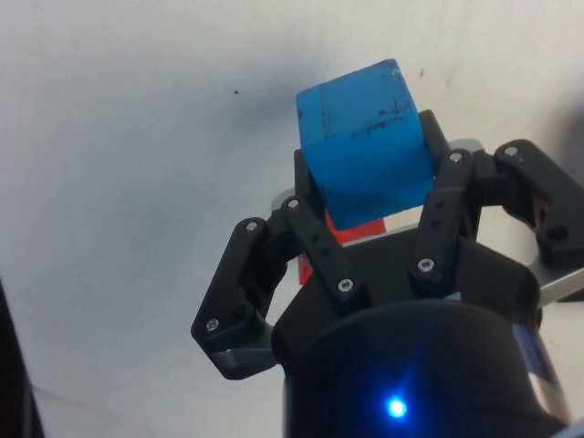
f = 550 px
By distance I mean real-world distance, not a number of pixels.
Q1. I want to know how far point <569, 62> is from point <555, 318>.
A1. The distance is about 9 inches.

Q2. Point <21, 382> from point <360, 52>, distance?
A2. Close to 16 inches.

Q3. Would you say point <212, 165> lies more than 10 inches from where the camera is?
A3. yes

